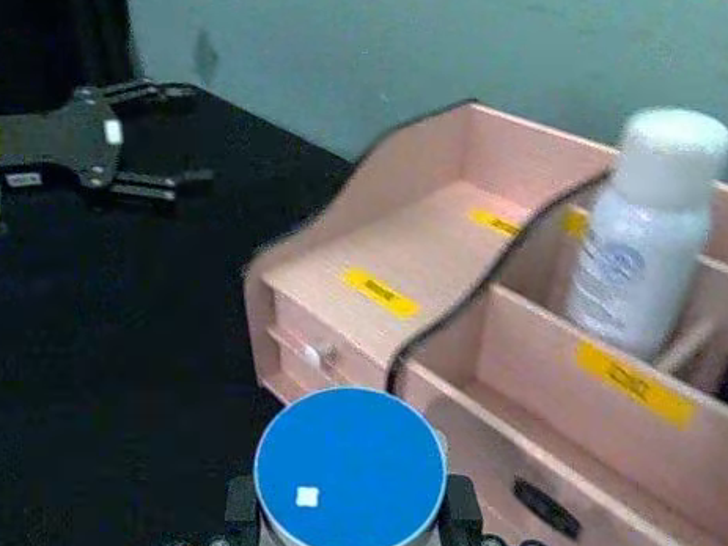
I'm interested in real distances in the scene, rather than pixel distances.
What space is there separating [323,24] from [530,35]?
0.794 ft

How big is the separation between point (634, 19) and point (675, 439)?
0.889ft

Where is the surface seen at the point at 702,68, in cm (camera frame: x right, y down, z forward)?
(19.8, -12.0, 38.3)

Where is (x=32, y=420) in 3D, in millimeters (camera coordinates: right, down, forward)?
(-202, 90, 359)

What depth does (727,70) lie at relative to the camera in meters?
0.374

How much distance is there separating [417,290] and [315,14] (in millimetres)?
402

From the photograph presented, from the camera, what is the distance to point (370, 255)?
35.9 centimetres

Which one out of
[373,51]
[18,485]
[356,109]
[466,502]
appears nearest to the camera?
[466,502]

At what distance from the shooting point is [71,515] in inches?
12.11

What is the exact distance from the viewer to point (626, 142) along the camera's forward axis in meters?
0.240

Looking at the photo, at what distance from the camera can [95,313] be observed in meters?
0.445

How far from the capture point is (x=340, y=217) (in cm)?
36.9

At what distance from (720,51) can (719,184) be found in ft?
0.336

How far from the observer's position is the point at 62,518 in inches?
12.03

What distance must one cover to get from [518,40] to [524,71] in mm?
23

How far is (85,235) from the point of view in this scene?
1.761 feet

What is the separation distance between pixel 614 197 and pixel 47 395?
34.1 centimetres

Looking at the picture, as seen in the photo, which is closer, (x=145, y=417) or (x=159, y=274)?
(x=145, y=417)

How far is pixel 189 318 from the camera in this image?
0.442 metres

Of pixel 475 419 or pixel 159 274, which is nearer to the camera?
pixel 475 419

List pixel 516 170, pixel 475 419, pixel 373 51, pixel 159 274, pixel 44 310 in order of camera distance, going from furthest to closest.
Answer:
1. pixel 373 51
2. pixel 159 274
3. pixel 44 310
4. pixel 516 170
5. pixel 475 419

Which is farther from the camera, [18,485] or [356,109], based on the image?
[356,109]

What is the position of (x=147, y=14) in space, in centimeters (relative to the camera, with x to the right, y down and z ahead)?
(-31.8, -37.8, 90.3)
